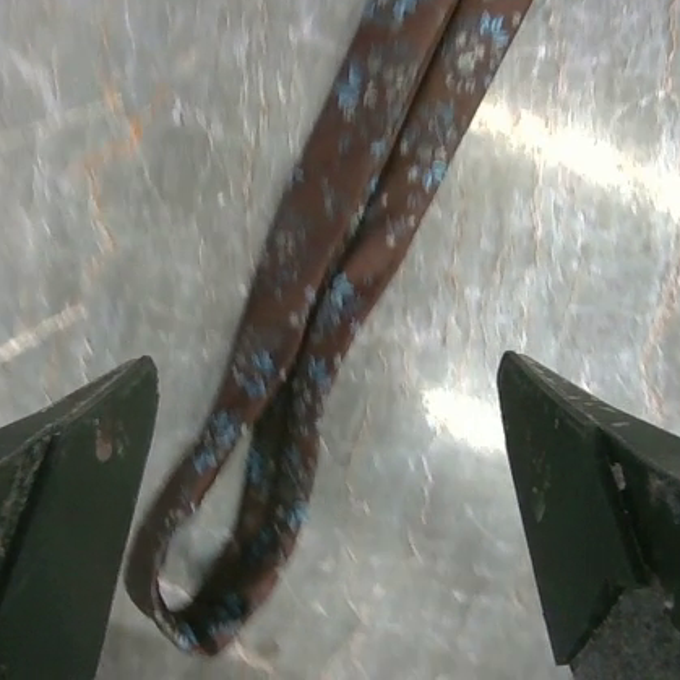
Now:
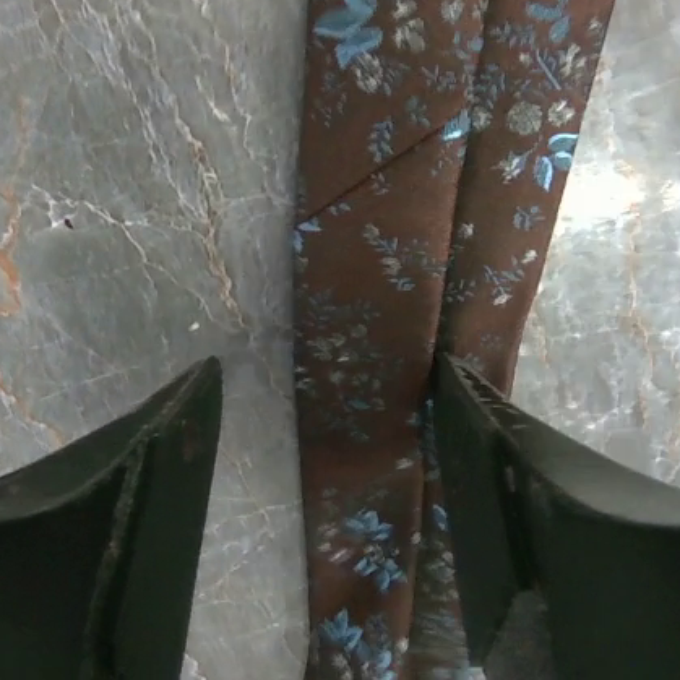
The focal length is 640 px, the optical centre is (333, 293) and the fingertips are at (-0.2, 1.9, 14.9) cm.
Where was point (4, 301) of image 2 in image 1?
[124, 145]
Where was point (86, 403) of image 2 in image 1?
[137, 225]
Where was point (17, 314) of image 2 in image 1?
[127, 155]
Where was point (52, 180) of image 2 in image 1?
[184, 92]
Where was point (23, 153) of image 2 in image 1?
[177, 75]
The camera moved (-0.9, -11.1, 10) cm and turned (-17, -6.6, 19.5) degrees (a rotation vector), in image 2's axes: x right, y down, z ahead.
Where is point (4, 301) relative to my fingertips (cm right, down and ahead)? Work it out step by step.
In image 1: (124, 145)
Lens distortion: small
Without the rotation = (124, 145) rotated by (17, 6.6, -19.5) degrees = (113, 13)
Shift in y = 13 − 301 = -288 px
Pixels from centre = 13 − 293 = -280 px
Depth = (focal length × move down − pixels from centre × move ahead) ÷ shift = (640 × (-11.1) − (-280) × 10) ÷ (-288) = (-7104 − (-2800)) ÷ (-288) = -4304 ÷ (-288) = 14.9 cm
Right of the camera = (x − centre x) × depth ÷ focal length = (4 − 333) × 14.9 ÷ 640 = -7.7 cm
Down from the camera = (y − centre y) × depth ÷ focal length = (301 − 293) × 14.9 ÷ 640 = 0.2 cm
Offset = (right, down, depth) − fingertips = (-7.7, 0.2, 14.9) − (-0.2, 1.9, 14.9) = (-7.5, -1.7, 0.0) cm
Would the fingertips close on that exact spot? no
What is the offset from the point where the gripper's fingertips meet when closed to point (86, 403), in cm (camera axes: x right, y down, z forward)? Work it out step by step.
In image 1: (137, 225)
Lens distortion: small
Without the rotation = (137, 225) rotated by (17, 6.6, -19.5) degrees = (160, 92)
Shift in y = 92 − 403 = -311 px
Pixels from centre = 92 − 293 = -201 px
Depth = (focal length × move down − pixels from centre × move ahead) ÷ shift = (640 × (-11.1) − (-201) × 10) ÷ (-311) = (-7104 − (-2010)) ÷ (-311) = -5094 ÷ (-311) = 16.4 cm
Right of the camera = (x − centre x) × depth ÷ focal length = (86 − 333) × 16.4 ÷ 640 = -6.3 cm
Down from the camera = (y − centre y) × depth ÷ focal length = (403 − 293) × 16.4 ÷ 640 = 2.8 cm
Offset = (right, down, depth) − fingertips = (-6.3, 2.8, 16.4) − (-0.2, 1.9, 14.9) = (-6.1, 0.9, 1.5) cm
Would the fingertips close on that exact spot? no
